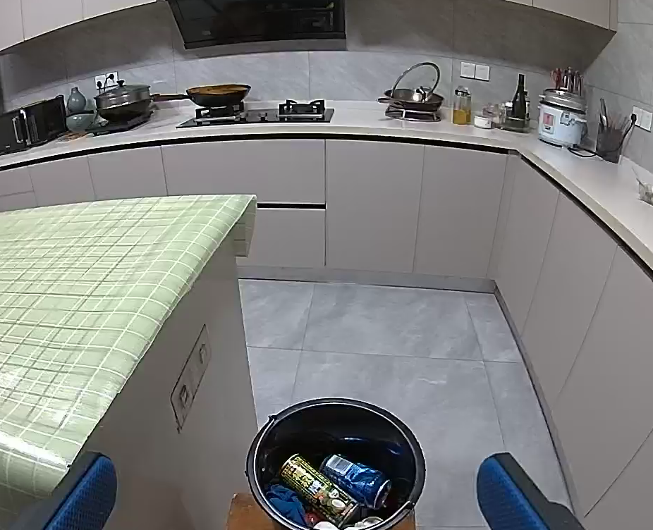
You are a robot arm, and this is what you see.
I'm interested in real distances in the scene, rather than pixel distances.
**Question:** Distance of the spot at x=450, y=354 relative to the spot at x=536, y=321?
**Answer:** Best guess: 40cm.

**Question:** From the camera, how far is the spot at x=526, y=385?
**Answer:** Roughly 158cm from the viewpoint.

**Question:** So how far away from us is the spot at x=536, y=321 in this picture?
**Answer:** That's 156cm.

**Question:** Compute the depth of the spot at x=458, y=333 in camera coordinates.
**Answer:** The spot at x=458, y=333 sits about 187cm away.

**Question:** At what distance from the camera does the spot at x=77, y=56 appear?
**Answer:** I'd say 217cm.

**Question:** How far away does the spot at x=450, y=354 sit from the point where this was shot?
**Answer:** Approximately 175cm.

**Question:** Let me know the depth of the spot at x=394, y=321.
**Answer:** 194cm or so.

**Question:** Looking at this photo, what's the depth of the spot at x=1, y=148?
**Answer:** The camera is 204cm from the spot at x=1, y=148.

